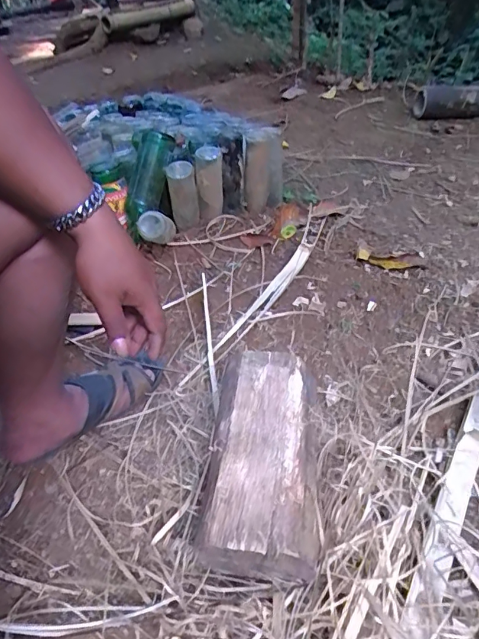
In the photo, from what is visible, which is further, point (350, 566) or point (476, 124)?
point (476, 124)

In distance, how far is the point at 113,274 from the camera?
0.442 metres

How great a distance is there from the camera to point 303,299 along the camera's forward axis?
2.945ft

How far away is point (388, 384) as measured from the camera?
742 millimetres

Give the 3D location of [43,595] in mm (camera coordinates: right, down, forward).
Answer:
(-237, 333, 562)

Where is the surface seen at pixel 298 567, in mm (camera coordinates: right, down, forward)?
(61, 252, 474)

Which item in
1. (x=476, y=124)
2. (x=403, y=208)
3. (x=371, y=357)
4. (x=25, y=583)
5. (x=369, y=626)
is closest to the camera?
(x=369, y=626)

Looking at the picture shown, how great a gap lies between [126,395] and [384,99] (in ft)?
5.436

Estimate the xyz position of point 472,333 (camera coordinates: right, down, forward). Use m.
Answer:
(0.407, 0.024, 0.815)

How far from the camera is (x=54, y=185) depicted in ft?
1.373

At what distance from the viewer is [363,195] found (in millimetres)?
1243

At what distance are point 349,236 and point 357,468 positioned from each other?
64.0 cm

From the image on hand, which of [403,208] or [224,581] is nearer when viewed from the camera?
[224,581]

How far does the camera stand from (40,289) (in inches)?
20.45

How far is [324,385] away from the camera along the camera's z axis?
2.468ft

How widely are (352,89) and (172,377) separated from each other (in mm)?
1818

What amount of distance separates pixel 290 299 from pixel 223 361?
0.658 feet

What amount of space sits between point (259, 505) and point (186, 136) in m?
0.881

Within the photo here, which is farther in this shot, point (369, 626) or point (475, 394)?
point (475, 394)

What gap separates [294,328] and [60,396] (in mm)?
413

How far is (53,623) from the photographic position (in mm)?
532

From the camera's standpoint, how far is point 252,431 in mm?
562

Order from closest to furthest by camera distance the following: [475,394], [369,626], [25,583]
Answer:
[369,626]
[25,583]
[475,394]
